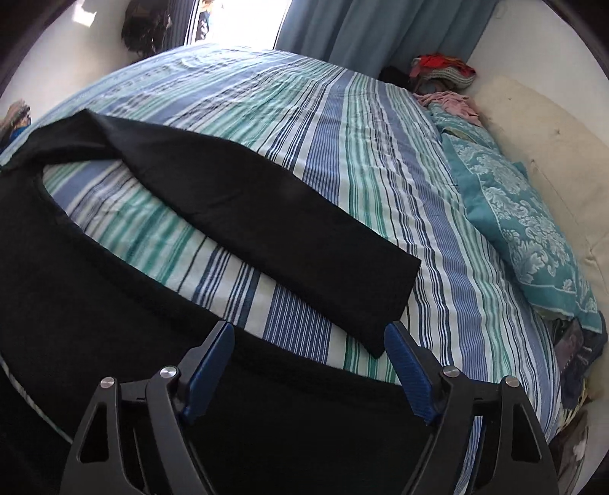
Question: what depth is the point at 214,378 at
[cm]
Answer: It's roughly 8.4 cm from the lens.

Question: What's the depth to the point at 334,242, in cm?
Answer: I'd say 23.2 cm.

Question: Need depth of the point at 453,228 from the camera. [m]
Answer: 0.319 m from the camera.

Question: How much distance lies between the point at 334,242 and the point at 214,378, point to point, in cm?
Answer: Somewhere around 17.6 cm.

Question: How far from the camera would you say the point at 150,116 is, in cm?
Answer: Estimated at 31.0 cm.

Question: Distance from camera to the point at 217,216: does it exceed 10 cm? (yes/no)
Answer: Yes.

